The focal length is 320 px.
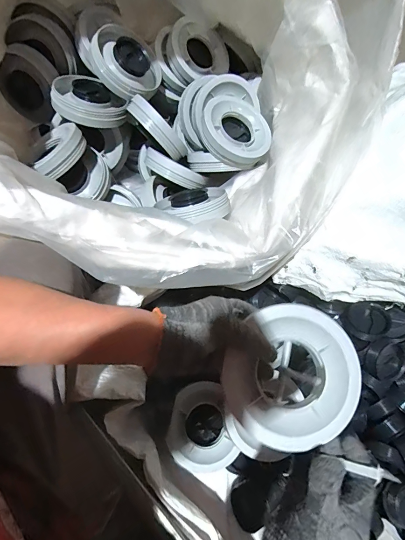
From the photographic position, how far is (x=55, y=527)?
31.8cm

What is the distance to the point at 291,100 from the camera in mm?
575

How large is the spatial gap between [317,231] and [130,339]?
0.35 meters

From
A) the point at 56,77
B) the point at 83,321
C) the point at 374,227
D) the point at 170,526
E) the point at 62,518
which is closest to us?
the point at 83,321

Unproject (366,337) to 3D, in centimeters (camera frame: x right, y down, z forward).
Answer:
(28.8, 11.8, 55.8)

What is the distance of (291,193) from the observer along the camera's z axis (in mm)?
441

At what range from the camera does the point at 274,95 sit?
61.6 centimetres

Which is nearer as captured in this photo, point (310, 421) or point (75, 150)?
point (310, 421)

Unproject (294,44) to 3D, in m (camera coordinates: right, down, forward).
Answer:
(0.153, -0.376, 0.531)

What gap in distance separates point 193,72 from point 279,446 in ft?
2.20

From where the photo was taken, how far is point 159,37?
2.079 ft

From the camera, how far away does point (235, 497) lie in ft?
1.93

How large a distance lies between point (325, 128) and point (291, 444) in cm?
40.7

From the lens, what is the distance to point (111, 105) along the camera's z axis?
58.2cm

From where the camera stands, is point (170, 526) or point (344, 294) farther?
point (344, 294)

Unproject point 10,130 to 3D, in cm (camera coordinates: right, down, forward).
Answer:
(-37.7, -27.3, 62.4)

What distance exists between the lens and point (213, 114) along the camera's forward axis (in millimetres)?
569

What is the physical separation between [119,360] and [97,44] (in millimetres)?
570

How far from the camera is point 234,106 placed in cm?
58.0

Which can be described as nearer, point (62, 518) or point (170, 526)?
point (62, 518)

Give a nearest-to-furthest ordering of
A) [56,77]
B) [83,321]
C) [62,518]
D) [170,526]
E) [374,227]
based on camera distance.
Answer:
1. [83,321]
2. [62,518]
3. [170,526]
4. [374,227]
5. [56,77]

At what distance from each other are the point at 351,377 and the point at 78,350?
0.26 m

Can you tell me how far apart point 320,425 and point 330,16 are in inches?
23.31
